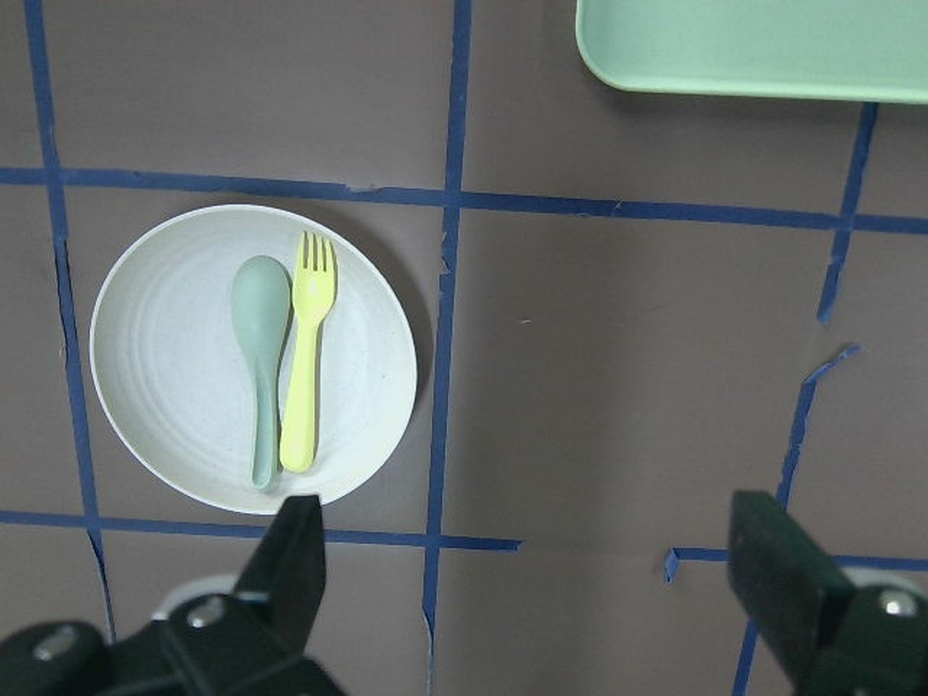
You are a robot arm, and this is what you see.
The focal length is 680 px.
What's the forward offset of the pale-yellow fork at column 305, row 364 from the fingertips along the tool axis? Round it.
11 in
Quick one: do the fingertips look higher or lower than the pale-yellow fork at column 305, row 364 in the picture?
lower
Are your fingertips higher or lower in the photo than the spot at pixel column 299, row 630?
higher
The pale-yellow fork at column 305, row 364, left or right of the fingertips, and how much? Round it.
left 5 in
